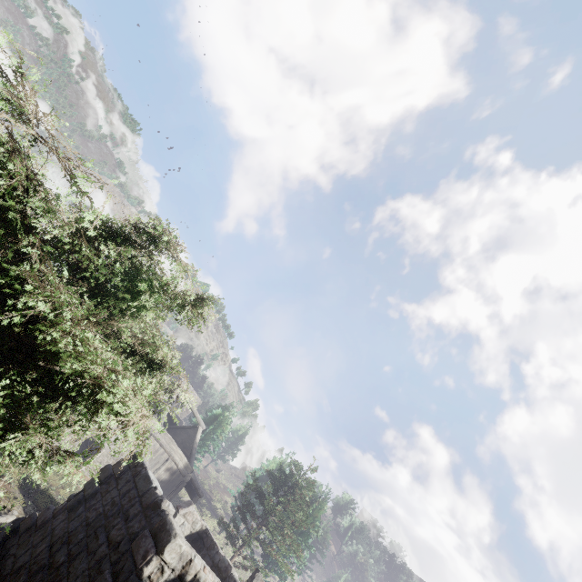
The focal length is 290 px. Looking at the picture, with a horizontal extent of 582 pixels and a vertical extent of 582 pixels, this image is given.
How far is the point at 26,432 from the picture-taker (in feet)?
12.0

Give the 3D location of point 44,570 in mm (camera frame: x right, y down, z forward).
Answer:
(-5601, 6344, 6602)

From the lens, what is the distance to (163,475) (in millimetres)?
21531

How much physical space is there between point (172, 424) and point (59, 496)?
1614cm

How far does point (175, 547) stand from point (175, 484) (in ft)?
64.3

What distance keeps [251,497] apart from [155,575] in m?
36.5

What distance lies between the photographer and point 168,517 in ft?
21.2

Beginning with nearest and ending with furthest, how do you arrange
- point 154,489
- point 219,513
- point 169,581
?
point 169,581 < point 154,489 < point 219,513

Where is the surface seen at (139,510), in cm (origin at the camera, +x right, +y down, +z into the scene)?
(-365, 529, 701)

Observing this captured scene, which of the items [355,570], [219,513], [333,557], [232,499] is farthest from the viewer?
[333,557]

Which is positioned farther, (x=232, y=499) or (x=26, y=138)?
(x=232, y=499)

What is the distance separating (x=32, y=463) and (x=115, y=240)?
11.9 feet

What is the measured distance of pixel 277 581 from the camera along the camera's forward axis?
37.1 m

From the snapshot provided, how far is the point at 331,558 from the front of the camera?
76.6 meters

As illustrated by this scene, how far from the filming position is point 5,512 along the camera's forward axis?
35.2 feet

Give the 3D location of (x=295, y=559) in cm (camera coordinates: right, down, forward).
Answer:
(39, 2529, 2739)

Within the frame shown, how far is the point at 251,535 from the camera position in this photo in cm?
2106

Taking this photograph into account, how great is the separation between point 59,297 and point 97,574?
19.5ft

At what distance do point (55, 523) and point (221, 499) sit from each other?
48499 mm

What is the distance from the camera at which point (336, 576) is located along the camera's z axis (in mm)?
50531

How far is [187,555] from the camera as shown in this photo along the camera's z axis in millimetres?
6188

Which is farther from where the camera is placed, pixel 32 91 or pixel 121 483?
pixel 121 483

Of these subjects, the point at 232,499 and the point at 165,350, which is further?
the point at 232,499
